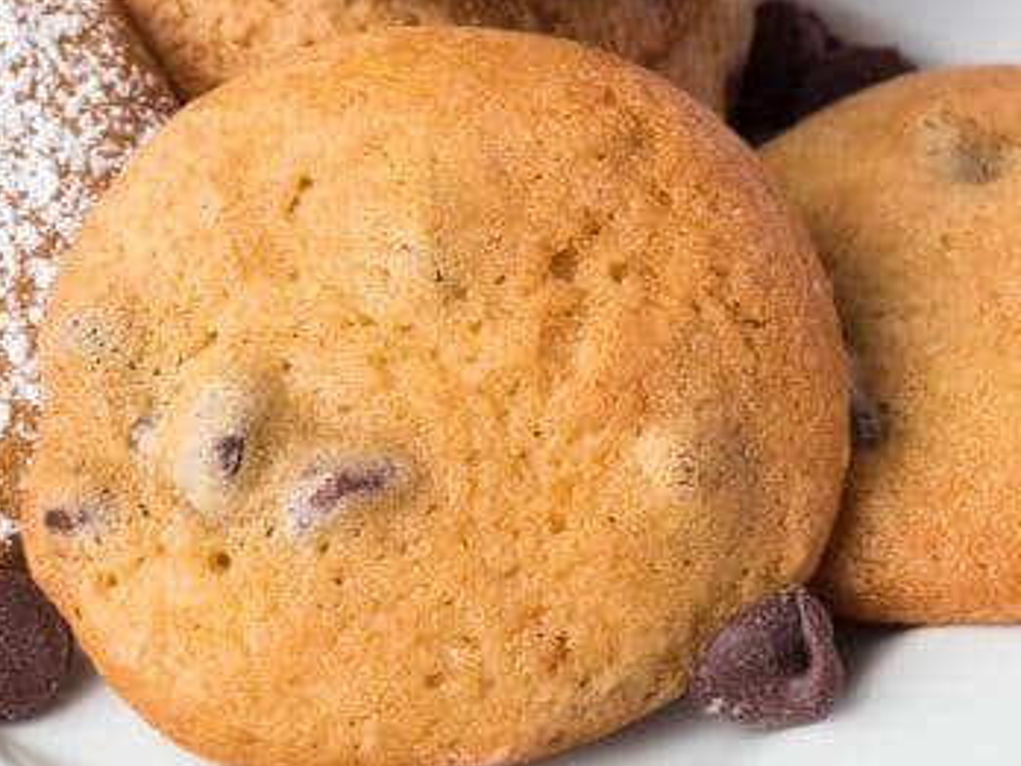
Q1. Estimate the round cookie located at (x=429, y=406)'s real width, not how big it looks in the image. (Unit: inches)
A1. 2.3 in

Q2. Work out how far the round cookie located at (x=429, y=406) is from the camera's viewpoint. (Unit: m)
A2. 0.237 m

